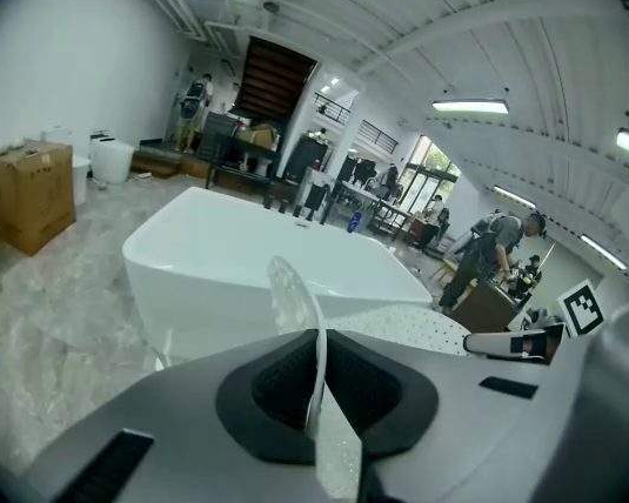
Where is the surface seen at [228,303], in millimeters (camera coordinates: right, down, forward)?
(-291, 180, 566)

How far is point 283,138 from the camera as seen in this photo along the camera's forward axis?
3.497m

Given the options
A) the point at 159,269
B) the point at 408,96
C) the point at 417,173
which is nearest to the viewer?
the point at 159,269

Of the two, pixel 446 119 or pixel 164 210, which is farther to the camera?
pixel 446 119

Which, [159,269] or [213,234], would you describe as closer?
[159,269]

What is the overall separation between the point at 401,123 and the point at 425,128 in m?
1.930

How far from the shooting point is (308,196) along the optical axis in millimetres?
3009

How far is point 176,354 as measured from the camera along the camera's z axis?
676 millimetres

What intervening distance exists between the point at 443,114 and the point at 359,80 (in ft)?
6.015

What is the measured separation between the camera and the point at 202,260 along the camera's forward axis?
1.767 ft

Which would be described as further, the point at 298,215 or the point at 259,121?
the point at 259,121

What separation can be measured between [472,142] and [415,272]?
129.38 inches

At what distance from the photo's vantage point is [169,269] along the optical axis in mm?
445

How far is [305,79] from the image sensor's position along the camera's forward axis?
2.868 metres

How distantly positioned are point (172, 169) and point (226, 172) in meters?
0.930

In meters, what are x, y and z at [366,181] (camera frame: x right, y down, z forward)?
(1.194, -1.616, 3.833)

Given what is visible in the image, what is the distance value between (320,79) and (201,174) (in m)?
2.835

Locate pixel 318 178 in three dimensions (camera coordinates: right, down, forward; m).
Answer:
(0.056, -1.248, 2.870)

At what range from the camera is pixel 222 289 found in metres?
0.524

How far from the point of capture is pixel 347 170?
3541 millimetres

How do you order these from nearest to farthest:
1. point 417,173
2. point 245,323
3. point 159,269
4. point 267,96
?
point 159,269 → point 245,323 → point 267,96 → point 417,173

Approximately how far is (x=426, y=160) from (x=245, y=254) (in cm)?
672.7

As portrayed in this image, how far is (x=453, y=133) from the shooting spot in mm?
2950
